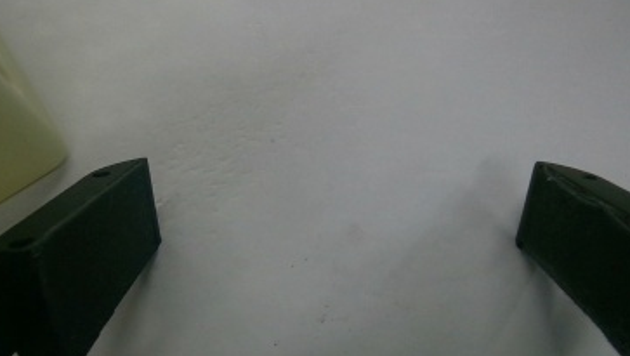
Input: What distance separates the spot at pixel (219, 349) from the camera?
1: 8.6 cm
2: 4.1 cm
Output: 1
Input: How far is the spot at pixel (344, 70) from where the picture was taken?
1: 5.8 cm
2: 12.1 cm
Output: 2
Input: Camera distance of the spot at pixel (459, 16)?
1: 20.2 cm
2: 13.3 cm
Output: 2
